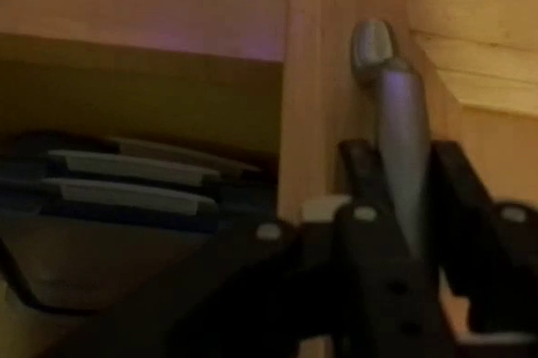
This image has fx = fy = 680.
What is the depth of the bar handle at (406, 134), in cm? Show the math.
Real size ≈ 1.3 cm
Edge pixels: (376, 143), (428, 128)
Size in the image = √((428 - 376)² + (143 - 128)²) = 54 px
Depth = focal length · real size / size in the image = 680 · 1.3 / 54 = 16.4 cm
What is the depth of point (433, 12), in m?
0.23
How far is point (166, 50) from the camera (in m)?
0.28
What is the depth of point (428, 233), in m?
0.15
